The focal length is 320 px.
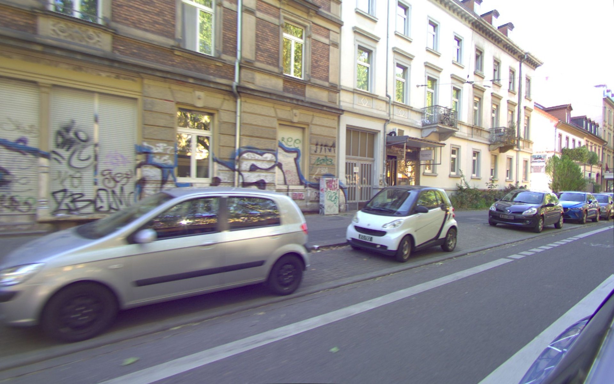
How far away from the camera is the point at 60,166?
8.29 m

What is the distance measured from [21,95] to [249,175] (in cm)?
627

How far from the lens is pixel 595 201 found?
52.4 ft

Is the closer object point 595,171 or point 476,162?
point 476,162

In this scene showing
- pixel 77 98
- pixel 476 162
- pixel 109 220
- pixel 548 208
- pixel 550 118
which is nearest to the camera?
pixel 109 220

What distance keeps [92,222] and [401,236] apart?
531 centimetres

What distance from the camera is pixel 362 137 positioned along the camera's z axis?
593 inches

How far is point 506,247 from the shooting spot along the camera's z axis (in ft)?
27.7

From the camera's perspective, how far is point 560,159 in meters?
31.5

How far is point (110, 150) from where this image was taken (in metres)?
8.96

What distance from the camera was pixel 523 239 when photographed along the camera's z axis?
984 cm

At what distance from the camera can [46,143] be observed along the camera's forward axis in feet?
26.1

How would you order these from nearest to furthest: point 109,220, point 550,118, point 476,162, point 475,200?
1. point 109,220
2. point 475,200
3. point 476,162
4. point 550,118

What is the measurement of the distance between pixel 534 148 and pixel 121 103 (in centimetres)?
3833

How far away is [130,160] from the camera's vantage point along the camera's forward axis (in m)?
9.29

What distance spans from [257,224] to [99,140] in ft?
22.8

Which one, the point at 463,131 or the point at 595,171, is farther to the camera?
the point at 595,171

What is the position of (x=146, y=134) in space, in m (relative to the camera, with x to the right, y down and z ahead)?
(-4.54, -1.50, 9.21)

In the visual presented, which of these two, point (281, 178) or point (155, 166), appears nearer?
point (155, 166)

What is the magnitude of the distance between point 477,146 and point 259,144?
56.2 ft

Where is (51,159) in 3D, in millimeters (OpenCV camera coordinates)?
(-6472, -715, 8184)

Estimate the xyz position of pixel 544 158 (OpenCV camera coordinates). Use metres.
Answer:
(20.75, -2.48, 27.31)

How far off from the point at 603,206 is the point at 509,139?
6687 mm
